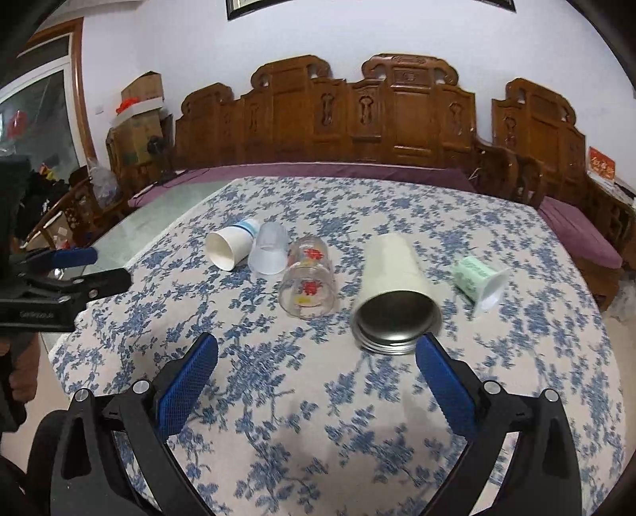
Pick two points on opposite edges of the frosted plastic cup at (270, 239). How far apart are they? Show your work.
Actual size ≈ 8.7 cm
Edge pixels: (265, 274), (274, 221)
Size in pixels = √((274 - 265)² + (274 - 221)²) = 54 px
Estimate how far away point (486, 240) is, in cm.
39.0
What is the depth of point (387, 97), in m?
1.016
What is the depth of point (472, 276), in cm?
26.3
